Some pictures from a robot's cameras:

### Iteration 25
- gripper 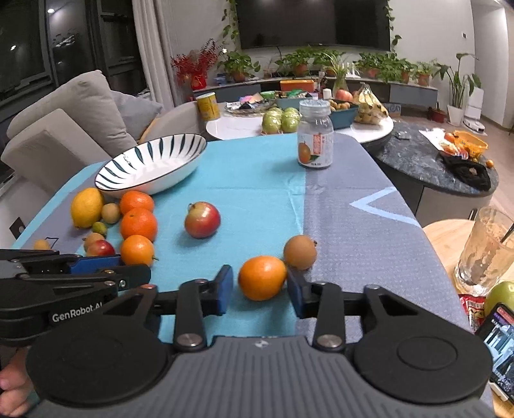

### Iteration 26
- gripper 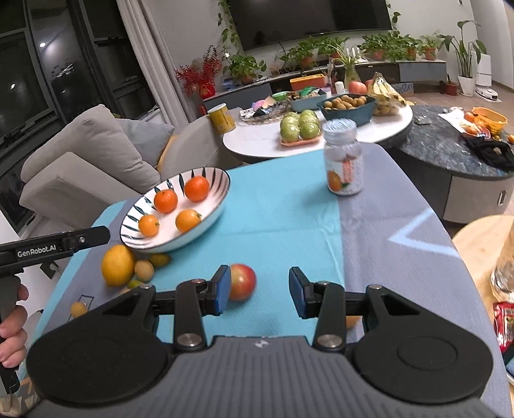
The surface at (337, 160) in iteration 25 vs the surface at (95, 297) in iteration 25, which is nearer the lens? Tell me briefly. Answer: The surface at (95, 297) in iteration 25 is closer.
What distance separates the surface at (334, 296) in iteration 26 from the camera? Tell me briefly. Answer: About 8.3 centimetres.
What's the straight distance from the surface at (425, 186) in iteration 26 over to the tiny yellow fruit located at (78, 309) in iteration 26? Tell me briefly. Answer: It comes to 91.4 centimetres.
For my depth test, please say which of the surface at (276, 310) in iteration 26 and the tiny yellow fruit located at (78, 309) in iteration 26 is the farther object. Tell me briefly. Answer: The tiny yellow fruit located at (78, 309) in iteration 26, I'd say.
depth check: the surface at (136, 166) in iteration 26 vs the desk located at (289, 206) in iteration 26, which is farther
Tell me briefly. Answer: The surface at (136, 166) in iteration 26 is the farther one.
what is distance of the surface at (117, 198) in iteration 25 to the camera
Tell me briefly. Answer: Roughly 26.3 centimetres from the viewpoint.
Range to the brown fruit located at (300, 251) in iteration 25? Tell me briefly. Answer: 16.9 centimetres.
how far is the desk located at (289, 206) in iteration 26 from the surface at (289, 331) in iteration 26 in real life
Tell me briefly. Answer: Approximately 16.3 centimetres.
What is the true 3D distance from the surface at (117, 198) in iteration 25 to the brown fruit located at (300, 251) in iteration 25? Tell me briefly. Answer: It's about 23.4 centimetres.
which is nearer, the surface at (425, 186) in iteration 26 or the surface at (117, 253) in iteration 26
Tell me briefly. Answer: The surface at (117, 253) in iteration 26 is the nearer one.
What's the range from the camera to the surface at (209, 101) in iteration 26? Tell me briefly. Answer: That's 217.2 centimetres.
